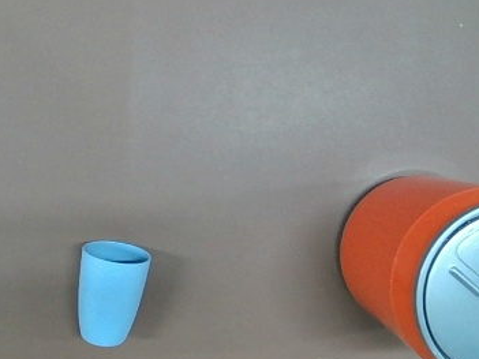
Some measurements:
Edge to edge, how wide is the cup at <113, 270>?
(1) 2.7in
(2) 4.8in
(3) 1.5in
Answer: 1
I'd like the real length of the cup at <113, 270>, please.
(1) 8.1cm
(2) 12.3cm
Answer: 2
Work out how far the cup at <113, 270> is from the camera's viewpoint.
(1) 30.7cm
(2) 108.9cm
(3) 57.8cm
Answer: 3
